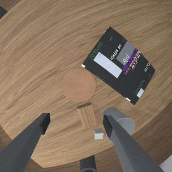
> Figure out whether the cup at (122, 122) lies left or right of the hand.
Right, I think.
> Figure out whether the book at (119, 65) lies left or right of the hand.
Right, I think.
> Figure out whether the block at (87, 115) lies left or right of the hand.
Right, I think.
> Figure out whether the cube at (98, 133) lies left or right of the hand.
Right, I think.
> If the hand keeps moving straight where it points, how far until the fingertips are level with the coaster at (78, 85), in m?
0.187 m in the pointing direction.
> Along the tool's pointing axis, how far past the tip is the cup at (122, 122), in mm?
143 mm or so.
